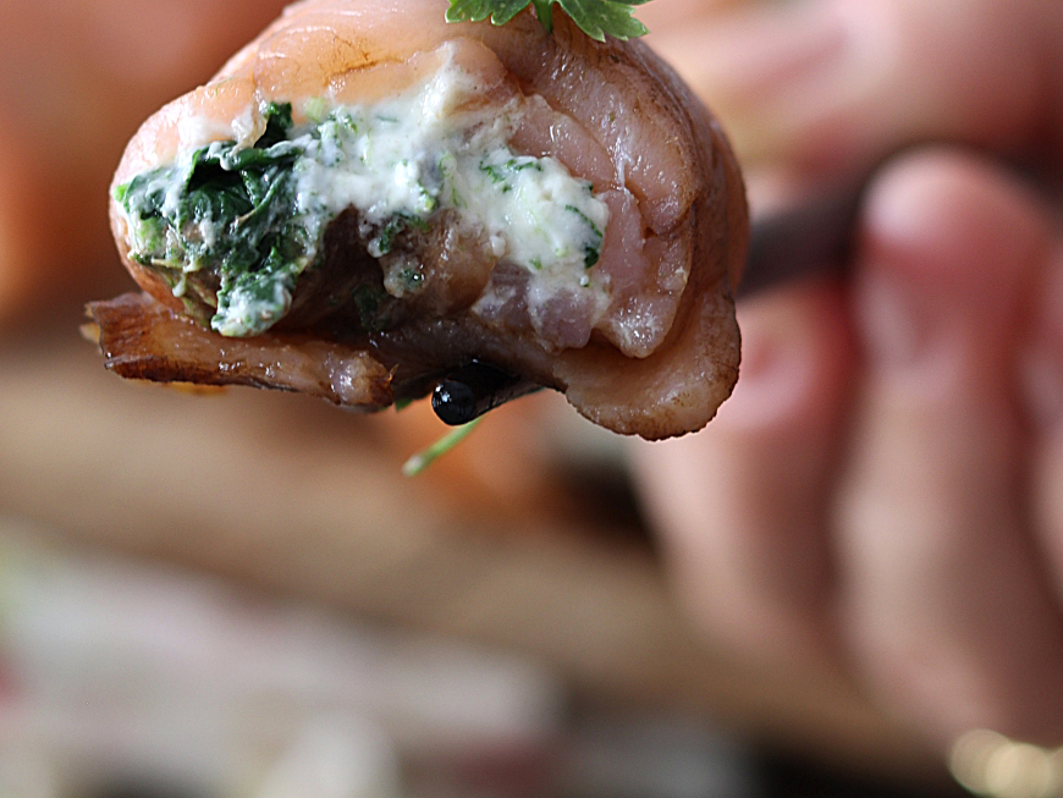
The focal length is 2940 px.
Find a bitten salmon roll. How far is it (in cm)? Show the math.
Pixel: (445, 192)
Endpoints: (114, 225), (738, 170)
Apparent size = sqrt((738 - 114)^2 + (225 - 170)^2) = 626 px
Real size ≈ 4.0 cm
Distance = focal length * real size / apparent size = 2940 * 4.0 / 626 = 18.8 cm
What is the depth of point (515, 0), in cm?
18.8
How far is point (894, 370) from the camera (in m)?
0.261
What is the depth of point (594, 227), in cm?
18.7
